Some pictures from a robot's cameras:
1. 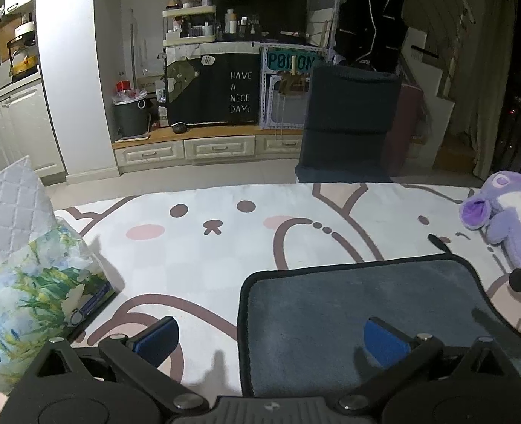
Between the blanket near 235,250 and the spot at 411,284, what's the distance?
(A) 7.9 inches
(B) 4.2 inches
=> A
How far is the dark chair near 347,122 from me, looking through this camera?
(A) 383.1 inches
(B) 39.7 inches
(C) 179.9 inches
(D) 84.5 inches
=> B
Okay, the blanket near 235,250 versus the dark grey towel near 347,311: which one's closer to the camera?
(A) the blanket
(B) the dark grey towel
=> B
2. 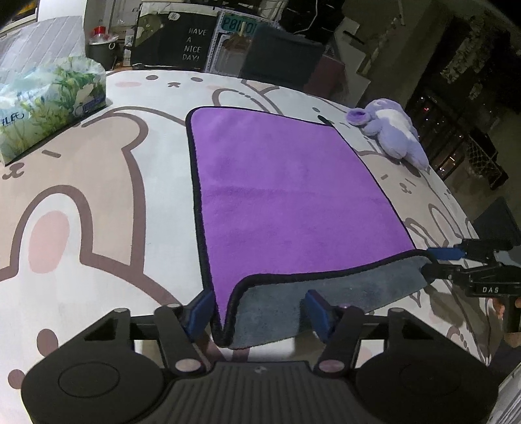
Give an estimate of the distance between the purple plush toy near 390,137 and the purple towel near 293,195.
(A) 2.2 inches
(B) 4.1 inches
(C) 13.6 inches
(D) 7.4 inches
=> C
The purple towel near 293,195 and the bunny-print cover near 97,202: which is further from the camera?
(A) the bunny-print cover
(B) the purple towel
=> B
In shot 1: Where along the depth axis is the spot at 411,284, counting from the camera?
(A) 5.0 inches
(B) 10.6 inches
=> B
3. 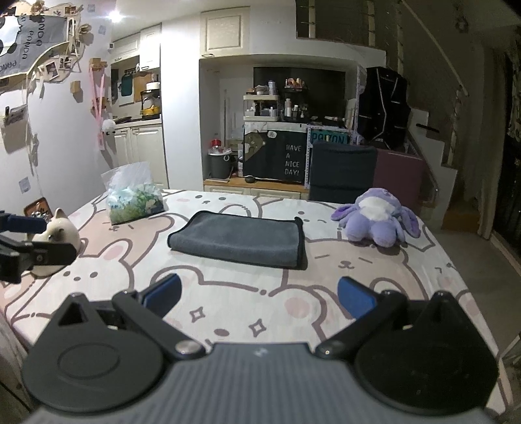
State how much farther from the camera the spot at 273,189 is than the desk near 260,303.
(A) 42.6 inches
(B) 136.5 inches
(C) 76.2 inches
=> C
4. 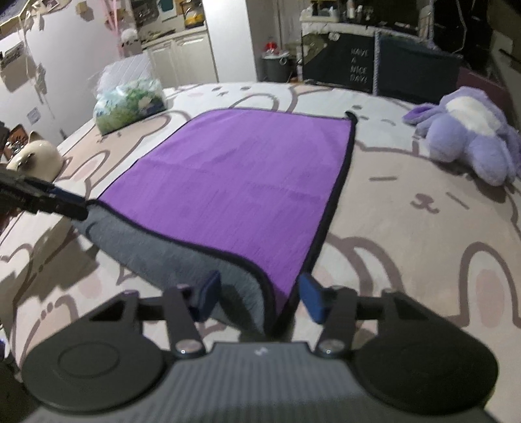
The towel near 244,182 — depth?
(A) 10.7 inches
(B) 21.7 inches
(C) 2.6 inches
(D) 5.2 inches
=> A
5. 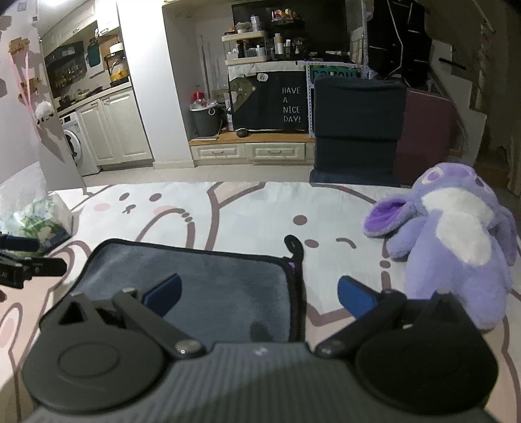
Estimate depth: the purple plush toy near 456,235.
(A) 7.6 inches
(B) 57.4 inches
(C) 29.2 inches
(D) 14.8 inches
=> A
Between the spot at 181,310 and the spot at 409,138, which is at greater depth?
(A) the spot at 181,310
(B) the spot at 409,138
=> B
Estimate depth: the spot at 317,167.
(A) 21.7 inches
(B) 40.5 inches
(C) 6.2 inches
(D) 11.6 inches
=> B
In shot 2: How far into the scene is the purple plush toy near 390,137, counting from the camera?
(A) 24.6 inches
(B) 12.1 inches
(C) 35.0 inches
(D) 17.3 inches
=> D
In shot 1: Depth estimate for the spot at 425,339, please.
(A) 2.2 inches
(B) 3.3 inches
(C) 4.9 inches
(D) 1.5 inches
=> B
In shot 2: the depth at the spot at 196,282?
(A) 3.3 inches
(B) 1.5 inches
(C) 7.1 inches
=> C
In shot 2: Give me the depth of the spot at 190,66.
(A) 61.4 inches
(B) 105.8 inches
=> A
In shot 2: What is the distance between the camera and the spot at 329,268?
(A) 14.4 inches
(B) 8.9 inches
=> B
